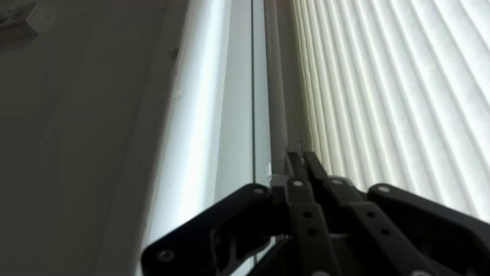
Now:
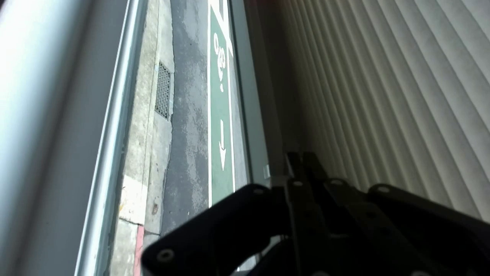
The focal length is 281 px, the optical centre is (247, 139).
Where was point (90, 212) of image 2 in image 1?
hidden
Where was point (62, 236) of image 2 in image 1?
hidden
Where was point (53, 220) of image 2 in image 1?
hidden
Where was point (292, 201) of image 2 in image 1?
on the gripper
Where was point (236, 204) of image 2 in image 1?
on the gripper
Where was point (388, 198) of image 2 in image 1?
on the gripper
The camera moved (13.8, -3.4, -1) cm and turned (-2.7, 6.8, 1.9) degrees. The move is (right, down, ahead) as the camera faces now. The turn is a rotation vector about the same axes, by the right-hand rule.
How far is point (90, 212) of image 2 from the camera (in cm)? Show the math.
Same point in image 1: hidden, so can't triangulate
Depth ≈ 25.2 cm
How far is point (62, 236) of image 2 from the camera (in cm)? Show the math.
Same point in image 1: hidden, so can't triangulate
Depth ≈ 24.0 cm
